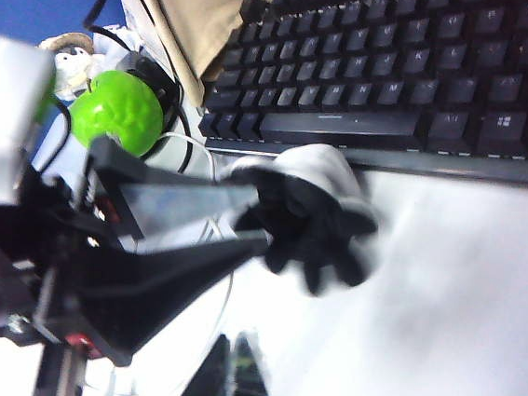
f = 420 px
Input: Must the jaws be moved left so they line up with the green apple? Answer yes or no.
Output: Yes.
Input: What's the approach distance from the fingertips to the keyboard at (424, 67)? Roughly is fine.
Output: 6 inches more.
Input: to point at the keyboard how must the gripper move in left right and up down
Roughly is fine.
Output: About 3 inches right and 0 inches up.
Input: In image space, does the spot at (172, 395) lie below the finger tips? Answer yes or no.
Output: Yes.
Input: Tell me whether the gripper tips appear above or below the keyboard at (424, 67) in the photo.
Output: In the photo, the gripper tips are below the keyboard at (424, 67).
